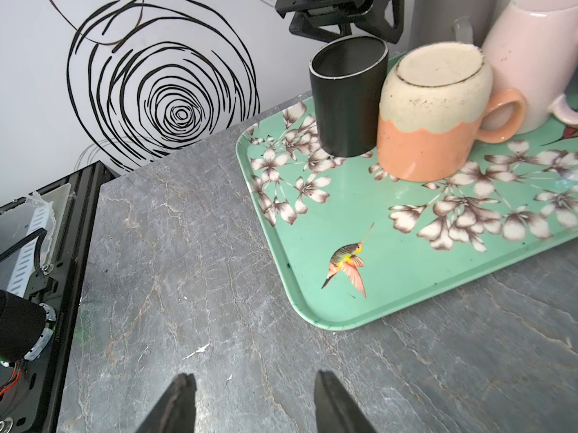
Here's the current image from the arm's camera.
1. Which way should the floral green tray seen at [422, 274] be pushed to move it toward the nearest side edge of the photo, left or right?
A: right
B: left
A: right
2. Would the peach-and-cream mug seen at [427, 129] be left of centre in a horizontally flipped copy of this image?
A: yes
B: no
A: yes
